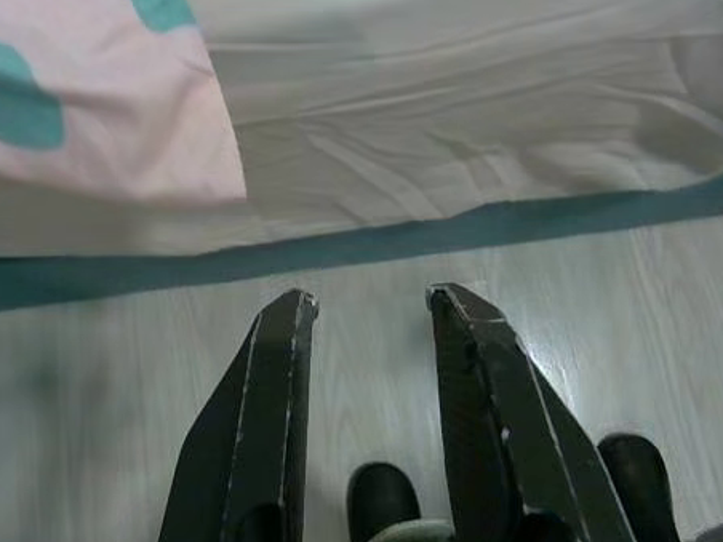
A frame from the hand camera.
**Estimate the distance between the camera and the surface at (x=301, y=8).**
27.9 centimeters.

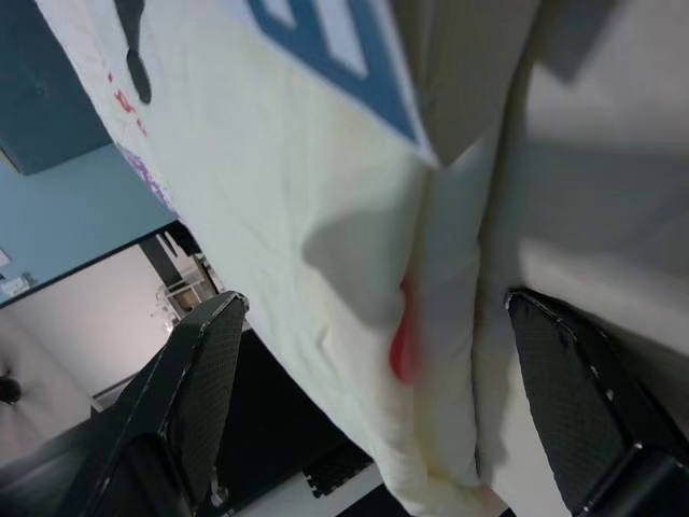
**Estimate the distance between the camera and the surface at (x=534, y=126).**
7.5 centimeters.

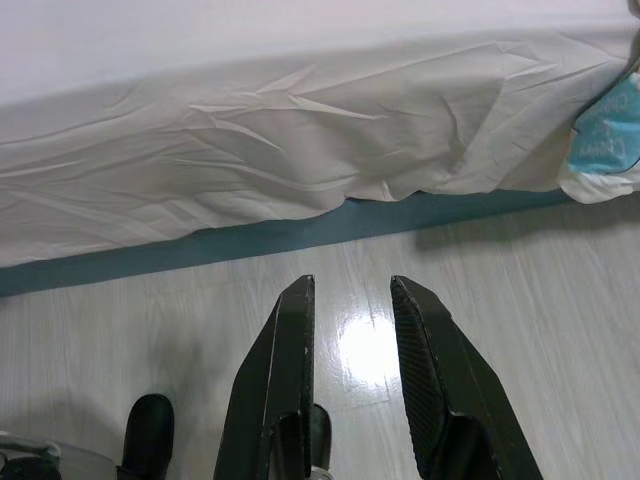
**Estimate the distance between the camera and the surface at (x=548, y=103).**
38.0 centimeters.

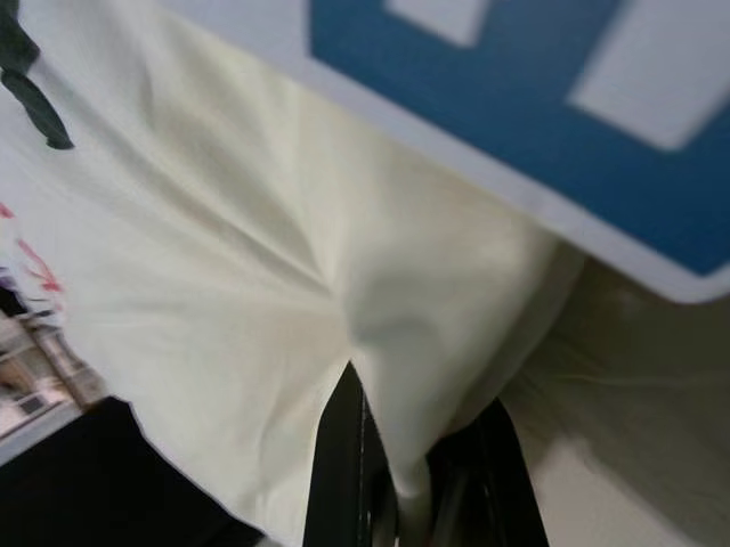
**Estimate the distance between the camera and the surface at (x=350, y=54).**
6.1 centimeters.

